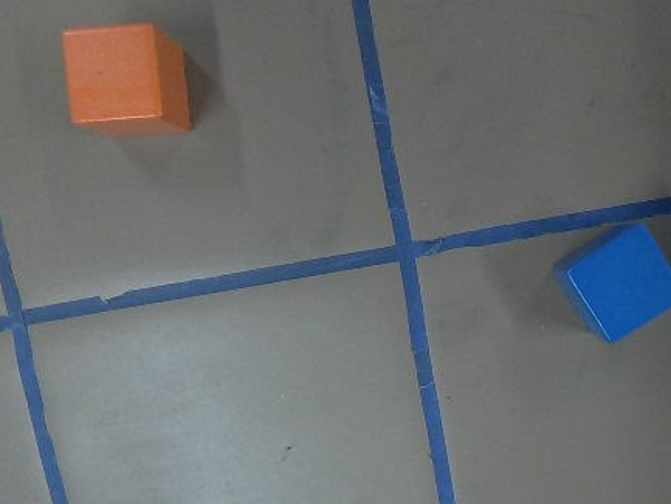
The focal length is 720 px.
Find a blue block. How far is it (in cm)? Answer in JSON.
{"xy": [617, 281], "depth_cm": 39.1}
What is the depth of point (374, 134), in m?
0.43
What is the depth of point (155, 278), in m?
0.44
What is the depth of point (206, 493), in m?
0.46
